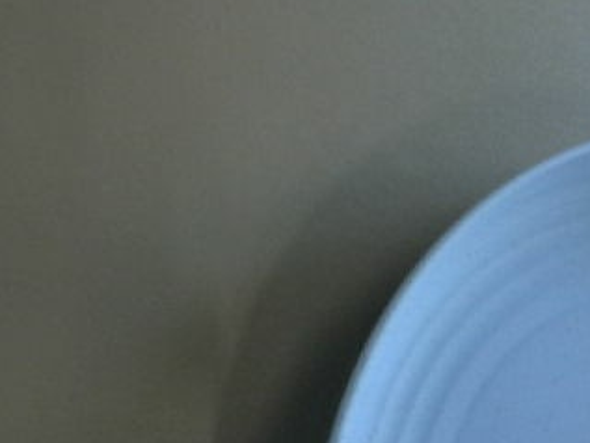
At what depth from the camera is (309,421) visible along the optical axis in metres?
0.23

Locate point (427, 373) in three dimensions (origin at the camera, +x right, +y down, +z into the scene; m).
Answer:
(0.034, 0.038, 0.227)

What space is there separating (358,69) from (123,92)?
6.5cm

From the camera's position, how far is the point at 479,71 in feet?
0.81

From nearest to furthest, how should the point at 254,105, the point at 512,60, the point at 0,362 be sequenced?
the point at 0,362 → the point at 254,105 → the point at 512,60

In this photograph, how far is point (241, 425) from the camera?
0.727 feet

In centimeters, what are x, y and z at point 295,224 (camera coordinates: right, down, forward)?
(0.0, 0.1, 22.8)

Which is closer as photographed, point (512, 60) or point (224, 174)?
point (224, 174)

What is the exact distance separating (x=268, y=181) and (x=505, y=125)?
73 millimetres

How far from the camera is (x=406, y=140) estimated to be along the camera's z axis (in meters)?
0.24

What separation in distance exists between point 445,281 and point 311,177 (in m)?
0.04

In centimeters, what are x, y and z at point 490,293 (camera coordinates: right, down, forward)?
(5.1, 1.9, 23.4)

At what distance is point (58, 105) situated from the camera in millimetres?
209

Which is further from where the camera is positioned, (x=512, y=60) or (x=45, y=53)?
(x=512, y=60)

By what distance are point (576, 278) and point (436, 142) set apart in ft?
0.18

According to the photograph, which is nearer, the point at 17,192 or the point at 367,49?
the point at 17,192

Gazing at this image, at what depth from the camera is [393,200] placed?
237mm

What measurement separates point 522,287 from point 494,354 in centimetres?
2.0

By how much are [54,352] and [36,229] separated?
0.03m

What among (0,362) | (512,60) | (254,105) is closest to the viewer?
(0,362)

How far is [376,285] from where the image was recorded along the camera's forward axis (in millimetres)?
235

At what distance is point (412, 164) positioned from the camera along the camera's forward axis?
0.786ft

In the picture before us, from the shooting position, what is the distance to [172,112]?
218 millimetres
